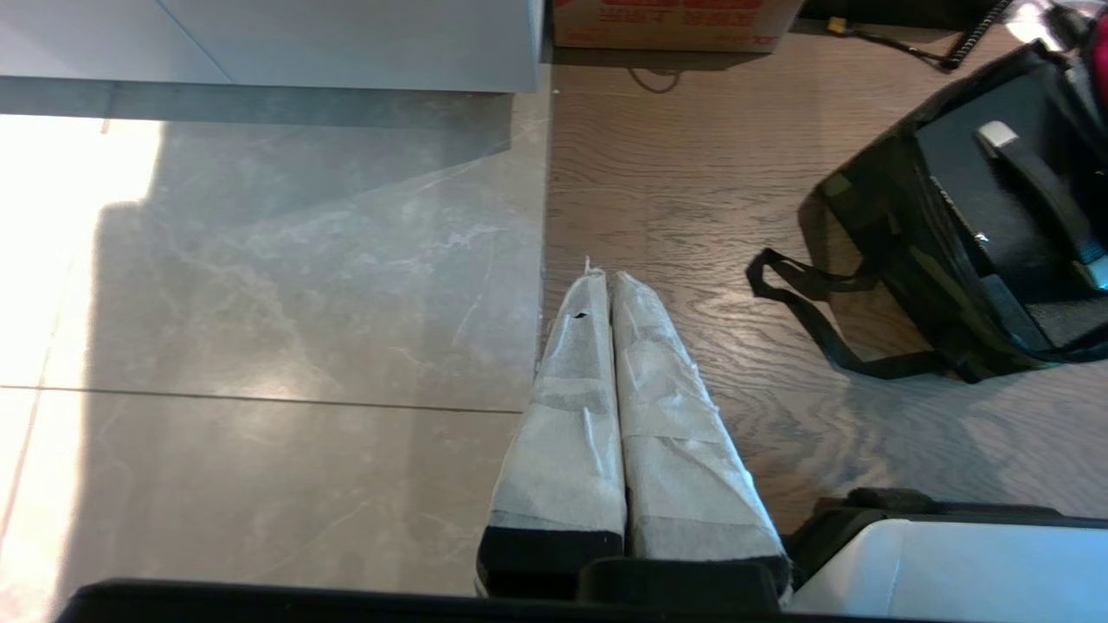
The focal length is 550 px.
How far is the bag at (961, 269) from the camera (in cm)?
55.2
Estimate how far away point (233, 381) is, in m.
0.66
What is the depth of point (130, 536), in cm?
62.3
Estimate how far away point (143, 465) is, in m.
0.64
